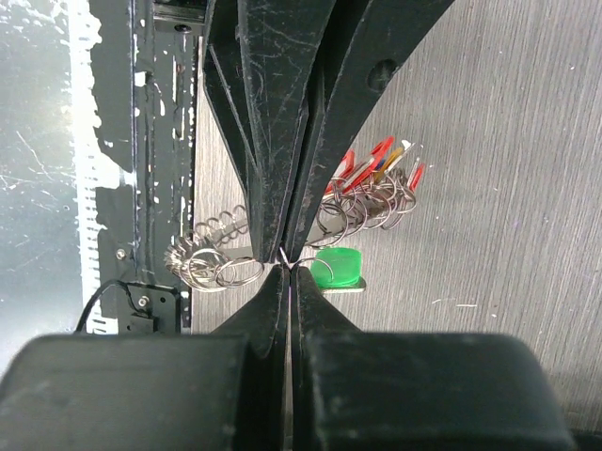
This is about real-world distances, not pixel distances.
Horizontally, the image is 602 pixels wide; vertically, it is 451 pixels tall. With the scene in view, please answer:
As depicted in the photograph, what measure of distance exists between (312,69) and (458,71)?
24.3 cm

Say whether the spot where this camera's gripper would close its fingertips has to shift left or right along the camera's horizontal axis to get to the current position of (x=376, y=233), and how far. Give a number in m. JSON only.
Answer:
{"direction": "right", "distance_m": 0.075}

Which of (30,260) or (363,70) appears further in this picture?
(30,260)

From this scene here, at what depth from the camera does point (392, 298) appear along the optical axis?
34.3 cm

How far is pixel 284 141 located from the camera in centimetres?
10.6

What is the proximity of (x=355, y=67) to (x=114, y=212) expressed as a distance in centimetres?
35.1

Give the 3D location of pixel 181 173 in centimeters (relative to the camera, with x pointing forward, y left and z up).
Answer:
(35.7, 11.1, 5.5)

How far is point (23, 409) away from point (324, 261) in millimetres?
128

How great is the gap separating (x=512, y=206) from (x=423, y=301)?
11.1cm

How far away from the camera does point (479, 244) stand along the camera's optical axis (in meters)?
0.32

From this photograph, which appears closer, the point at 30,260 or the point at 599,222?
the point at 599,222

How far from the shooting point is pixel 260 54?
0.09m

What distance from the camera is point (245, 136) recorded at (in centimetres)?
12.6

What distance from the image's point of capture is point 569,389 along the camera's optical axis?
329 millimetres

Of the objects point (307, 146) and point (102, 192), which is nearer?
point (307, 146)

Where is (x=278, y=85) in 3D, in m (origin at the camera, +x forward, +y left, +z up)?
(0.093, 0.004, 0.036)

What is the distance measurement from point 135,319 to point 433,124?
353mm

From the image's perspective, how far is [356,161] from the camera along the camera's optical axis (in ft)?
1.05

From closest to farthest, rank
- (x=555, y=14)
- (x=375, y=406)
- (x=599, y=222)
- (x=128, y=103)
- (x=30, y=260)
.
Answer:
(x=375, y=406) → (x=555, y=14) → (x=599, y=222) → (x=128, y=103) → (x=30, y=260)

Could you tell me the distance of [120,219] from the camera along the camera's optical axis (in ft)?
1.24

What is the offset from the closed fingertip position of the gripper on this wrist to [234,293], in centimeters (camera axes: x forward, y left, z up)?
(22.5, 6.0, -4.7)

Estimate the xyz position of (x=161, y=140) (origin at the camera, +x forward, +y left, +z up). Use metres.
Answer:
(0.353, 0.129, 0.086)

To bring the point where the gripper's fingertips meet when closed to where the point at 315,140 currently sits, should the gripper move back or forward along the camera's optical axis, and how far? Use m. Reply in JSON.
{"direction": "back", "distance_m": 0.041}

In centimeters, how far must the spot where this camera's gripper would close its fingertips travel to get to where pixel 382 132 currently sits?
20.7

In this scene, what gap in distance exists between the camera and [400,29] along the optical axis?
0.283ft

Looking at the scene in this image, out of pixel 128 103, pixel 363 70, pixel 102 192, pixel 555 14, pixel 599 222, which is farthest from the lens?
pixel 102 192

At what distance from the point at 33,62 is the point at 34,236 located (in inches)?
7.12
